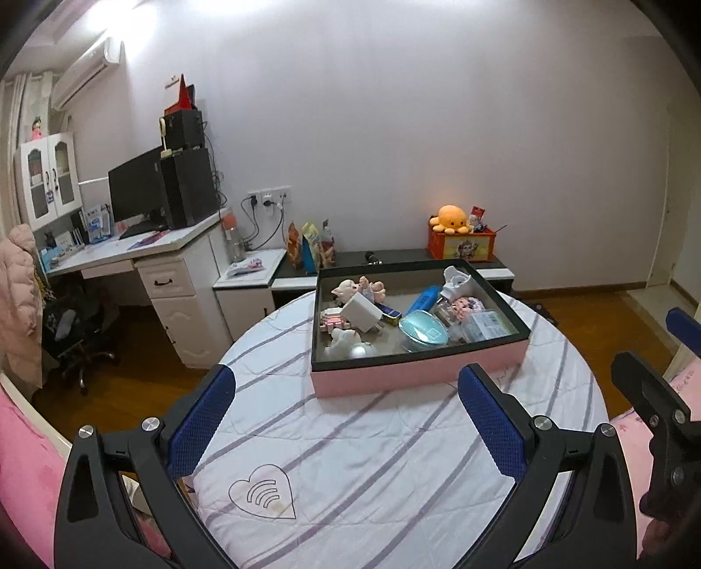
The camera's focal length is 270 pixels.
### In camera depth, does carrying the white charger block at <359, 310> to the striped white cloth at <393, 479> take it farther from the lens or closer to the lens?
closer

### Does the striped white cloth at <393, 479> need to move down or up in the image so that it reaches the white charger block at <359, 310>?
up

### Is the white charger block at <359, 310> too wide relative to a 25 millimeters gripper opening? Yes or no?
Yes

